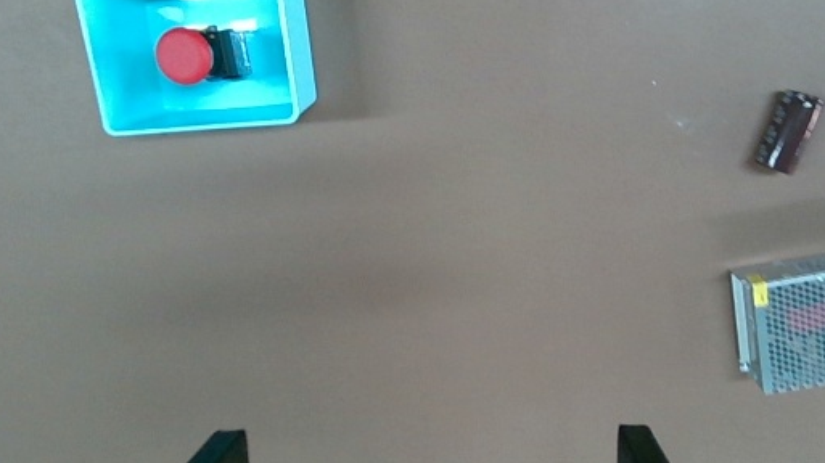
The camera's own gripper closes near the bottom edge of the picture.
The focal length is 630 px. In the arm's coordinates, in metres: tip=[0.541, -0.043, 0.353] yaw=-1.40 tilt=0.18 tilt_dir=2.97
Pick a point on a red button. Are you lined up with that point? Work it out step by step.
Red button: at (184, 57)
Going straight down, the gripper lands at: (489, 170)
Offset right in the image ≈ -0.202 m
Offset up in the image ≈ 0.098 m
Image right, in the arm's axes = (cos(yaw), sin(yaw)) = (cos(-1.40), sin(-1.40)) = (0.170, -0.985)
Image up, in the arm's axes = (-sin(yaw), cos(yaw)) = (0.985, 0.170)
Move = offset right * image right + offset up * image up = -0.202 * (0.170, -0.985) + 0.098 * (0.985, 0.170) = (0.062, 0.216) m
New position = tip + move = (0.541, -0.043) + (0.062, 0.216) = (0.603, 0.173) m
Distance to move = sqrt(0.062^2 + 0.216^2) = 0.225 m
Lined up (within 0.02 m)? 0.225 >= 0.02, so no
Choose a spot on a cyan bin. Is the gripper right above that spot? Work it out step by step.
Cyan bin: at (298, 57)
Going straight down, the gripper lands at: (489, 170)
Offset right in the image ≈ -0.136 m
Offset up in the image ≈ 0.095 m
Image right, in the arm's axes = (cos(yaw), sin(yaw)) = (cos(-1.40), sin(-1.40)) = (0.170, -0.985)
Image up, in the arm's axes = (-sin(yaw), cos(yaw)) = (0.985, 0.170)
Move = offset right * image right + offset up * image up = -0.136 * (0.170, -0.985) + 0.095 * (0.985, 0.170) = (0.070, 0.150) m
New position = tip + move = (0.541, -0.043) + (0.070, 0.150) = (0.611, 0.107) m
Distance to move = sqrt(0.070^2 + 0.150^2) = 0.166 m
Lined up (within 0.02 m)? 0.166 >= 0.02, so no
